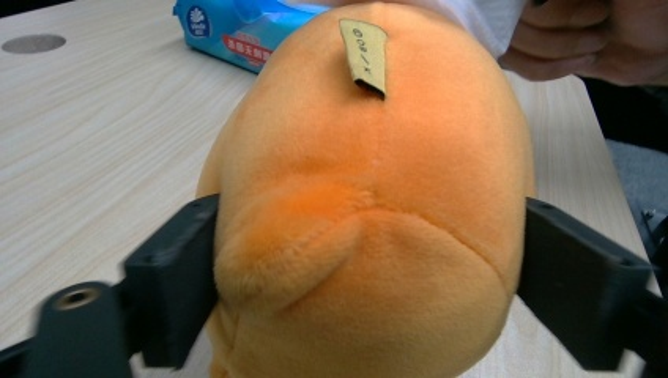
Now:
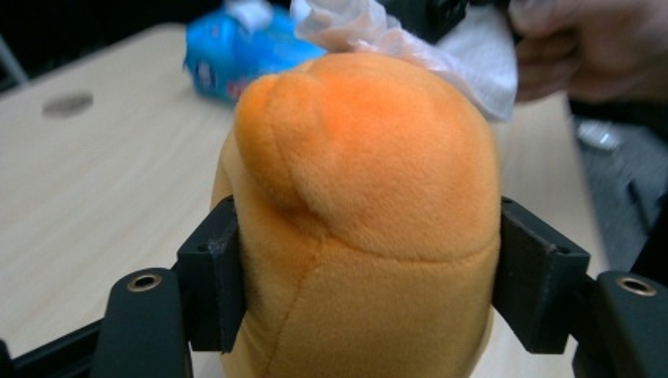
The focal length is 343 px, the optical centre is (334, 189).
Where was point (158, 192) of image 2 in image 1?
[133, 140]
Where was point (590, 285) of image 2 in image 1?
on the gripper
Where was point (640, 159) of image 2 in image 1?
[628, 172]
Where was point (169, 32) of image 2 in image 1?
out of view
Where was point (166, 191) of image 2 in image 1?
[143, 139]
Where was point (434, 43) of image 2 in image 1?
out of view
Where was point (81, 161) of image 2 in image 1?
[43, 100]
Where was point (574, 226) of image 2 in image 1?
[609, 210]
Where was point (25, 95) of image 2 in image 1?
out of view
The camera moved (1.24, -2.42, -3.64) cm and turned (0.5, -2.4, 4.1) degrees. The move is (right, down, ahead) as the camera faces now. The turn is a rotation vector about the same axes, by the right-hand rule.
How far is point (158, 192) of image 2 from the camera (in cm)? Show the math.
Match in image 1: (133, 140)
Lens distortion: small
Without the rotation = (133, 140) rotated by (-0.5, 2.4, -4.1) degrees = (149, 158)
Disparity in y = 158 - 192 = -34 px
Pixels from centre = 158 - 189 = -31 px
Depth = (focal length * move down - pixels from centre * move ahead) / disparity = (343 * (-2.42) - (-31) * (-3.64)) / (-34) = (-830.06 - 112.84) / (-34) = -942.9 / (-34) = 27.7 cm
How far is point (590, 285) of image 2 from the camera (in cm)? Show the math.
Match in image 1: it moves with the camera, so can't triangulate
Estimated depth ~ 6.9 cm
